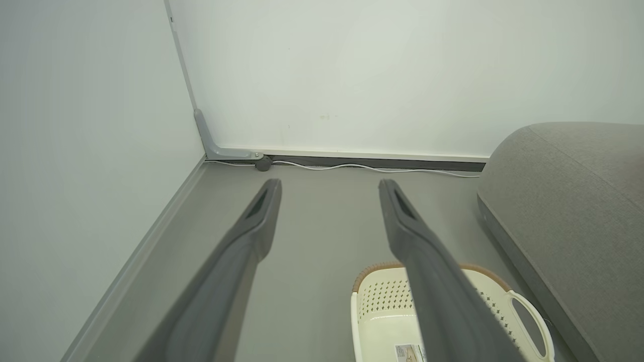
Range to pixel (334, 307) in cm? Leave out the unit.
52.4
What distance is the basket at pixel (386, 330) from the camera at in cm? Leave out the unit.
48.4
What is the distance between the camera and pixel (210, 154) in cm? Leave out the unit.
85.8
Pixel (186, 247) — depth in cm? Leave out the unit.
63.3
